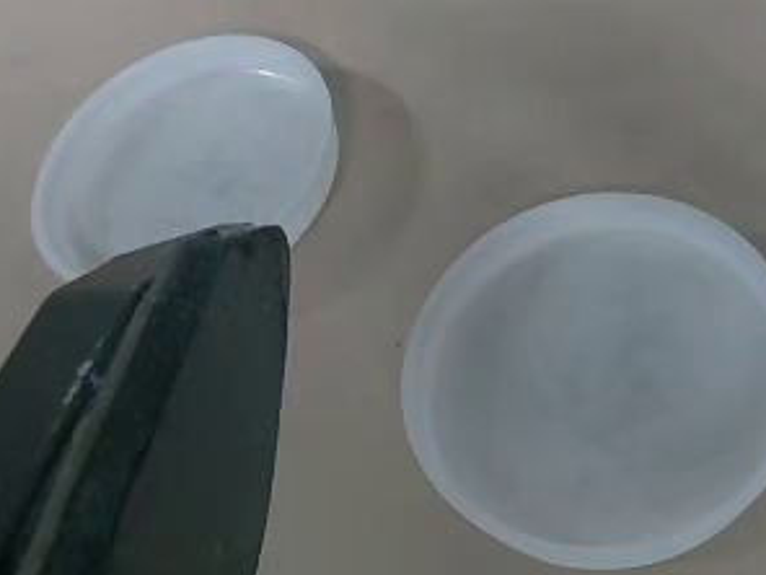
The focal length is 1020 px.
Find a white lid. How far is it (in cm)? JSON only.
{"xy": [213, 133], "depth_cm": 22.0}
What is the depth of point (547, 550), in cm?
14.8
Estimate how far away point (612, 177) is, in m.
0.195
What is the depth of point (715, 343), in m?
0.167
